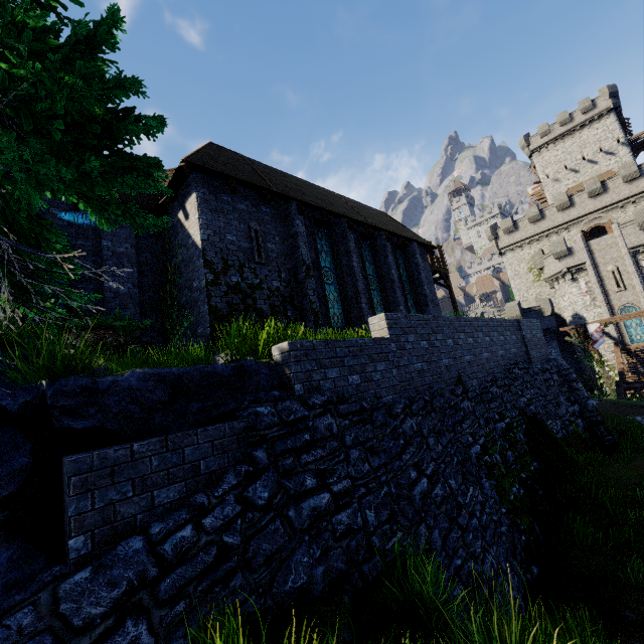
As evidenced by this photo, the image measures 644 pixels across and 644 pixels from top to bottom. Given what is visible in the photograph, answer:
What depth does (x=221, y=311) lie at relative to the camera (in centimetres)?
996

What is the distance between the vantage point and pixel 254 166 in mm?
13633

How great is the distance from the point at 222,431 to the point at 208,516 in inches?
39.6

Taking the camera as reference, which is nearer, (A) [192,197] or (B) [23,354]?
(B) [23,354]

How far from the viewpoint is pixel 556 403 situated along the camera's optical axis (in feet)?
45.2

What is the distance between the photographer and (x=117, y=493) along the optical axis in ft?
11.4

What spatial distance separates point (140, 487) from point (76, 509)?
57cm

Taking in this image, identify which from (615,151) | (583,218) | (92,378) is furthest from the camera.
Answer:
(615,151)

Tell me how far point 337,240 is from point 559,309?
122ft

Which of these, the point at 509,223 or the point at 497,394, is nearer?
the point at 497,394

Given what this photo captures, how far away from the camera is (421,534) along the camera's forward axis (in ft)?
19.1

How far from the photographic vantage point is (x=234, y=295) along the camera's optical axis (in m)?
10.4

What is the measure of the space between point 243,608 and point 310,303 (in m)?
9.32

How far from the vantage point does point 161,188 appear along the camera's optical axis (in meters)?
4.44

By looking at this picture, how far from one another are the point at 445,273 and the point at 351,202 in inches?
481

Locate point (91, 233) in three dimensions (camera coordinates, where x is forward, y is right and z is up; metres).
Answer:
(10.83, -7.77, 2.96)

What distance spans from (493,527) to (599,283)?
3689cm

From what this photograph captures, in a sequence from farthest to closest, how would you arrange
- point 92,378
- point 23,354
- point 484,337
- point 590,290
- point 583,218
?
point 583,218
point 590,290
point 484,337
point 23,354
point 92,378

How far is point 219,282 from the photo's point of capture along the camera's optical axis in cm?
1019

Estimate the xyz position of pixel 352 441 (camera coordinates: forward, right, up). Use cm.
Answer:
(569, 54, -211)

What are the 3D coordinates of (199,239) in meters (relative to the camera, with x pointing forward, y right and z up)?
(10.20, -3.87, 2.60)

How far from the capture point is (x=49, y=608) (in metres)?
2.85
